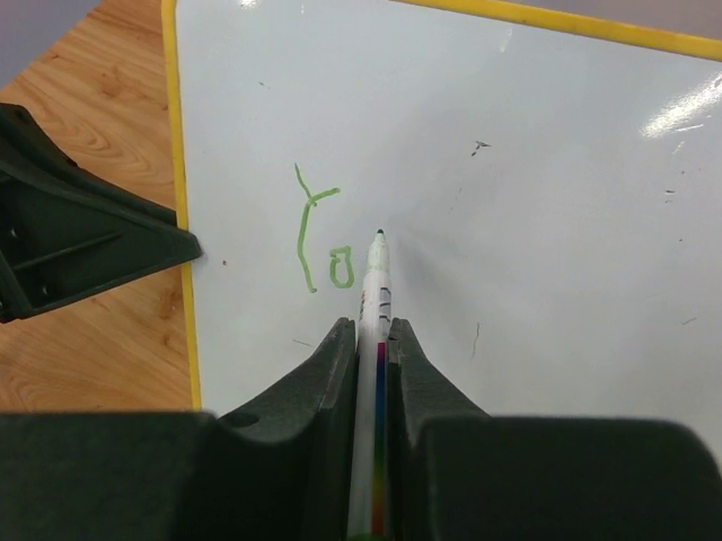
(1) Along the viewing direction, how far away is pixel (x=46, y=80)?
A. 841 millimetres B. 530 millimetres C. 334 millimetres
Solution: B. 530 millimetres
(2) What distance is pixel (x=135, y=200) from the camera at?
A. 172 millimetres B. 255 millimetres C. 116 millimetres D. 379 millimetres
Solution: B. 255 millimetres
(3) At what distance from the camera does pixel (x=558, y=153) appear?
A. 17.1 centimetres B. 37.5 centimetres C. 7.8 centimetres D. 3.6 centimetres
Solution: A. 17.1 centimetres
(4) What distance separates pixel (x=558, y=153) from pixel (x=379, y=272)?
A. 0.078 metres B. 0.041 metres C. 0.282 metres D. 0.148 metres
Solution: A. 0.078 metres
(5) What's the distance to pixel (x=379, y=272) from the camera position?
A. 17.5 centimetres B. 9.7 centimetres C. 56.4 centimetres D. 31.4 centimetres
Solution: A. 17.5 centimetres
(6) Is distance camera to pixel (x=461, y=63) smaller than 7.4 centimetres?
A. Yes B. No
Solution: B. No
